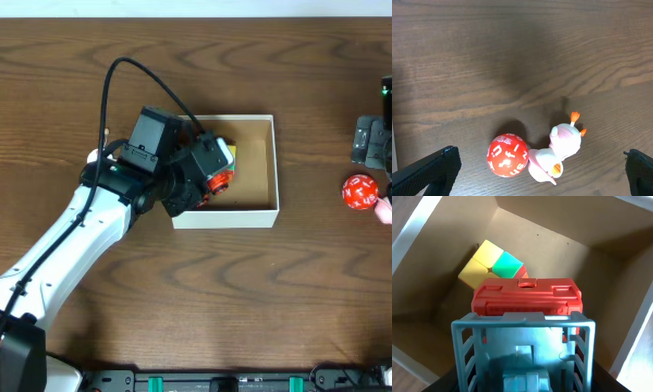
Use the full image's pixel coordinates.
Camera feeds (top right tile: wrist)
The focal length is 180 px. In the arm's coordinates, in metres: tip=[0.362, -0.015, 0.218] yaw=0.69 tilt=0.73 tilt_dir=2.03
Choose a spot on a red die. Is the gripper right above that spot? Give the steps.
Red die: pixel (508, 155)
Going straight down, the gripper lands at: (516, 152)
Error right in the image ≈ -0.012 m
Error up in the image ≈ -0.003 m
Image right, in the arm's axes = (cos(yaw), sin(yaw)) = (cos(0.69), sin(0.69)) = (0.771, 0.637)
Image up, in the arm's axes = (-sin(yaw), cos(yaw)) = (-0.637, 0.771)
Move = error right × image right + error up × image up = -0.012 × (0.771, 0.637) + (-0.003) × (-0.637, 0.771) = (-0.007, -0.010) m
Target = tip + move = (0.362, -0.015) + (-0.007, -0.010) = (0.355, -0.025) m
Length of the move = √((-0.007)² + (-0.010)²) = 0.012 m
Lined up (within 0.02 m)? 0.012 < 0.02, so yes
